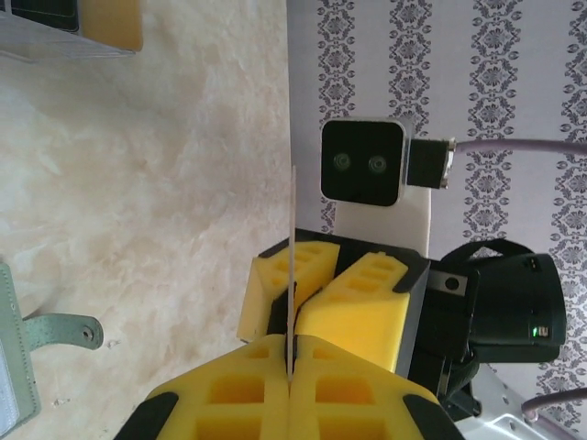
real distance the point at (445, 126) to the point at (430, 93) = 0.065 metres
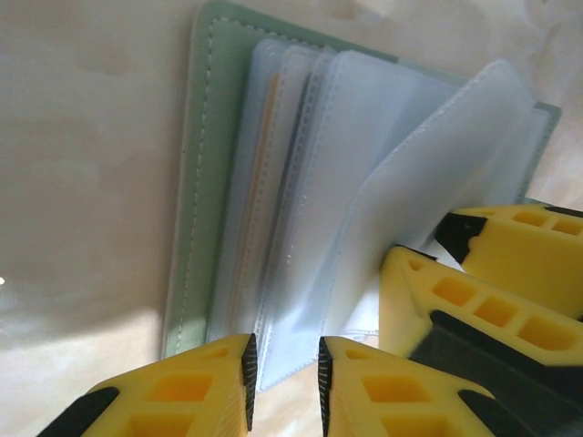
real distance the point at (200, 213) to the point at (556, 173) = 0.195 metres
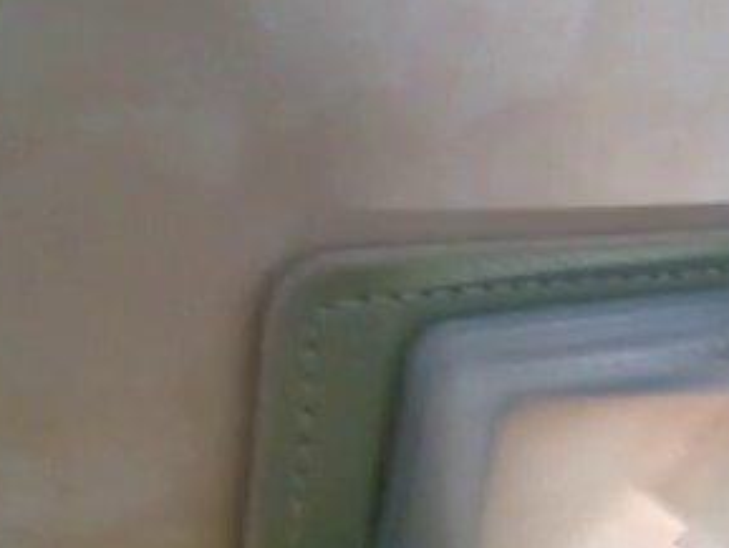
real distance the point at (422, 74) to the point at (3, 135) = 0.031 metres
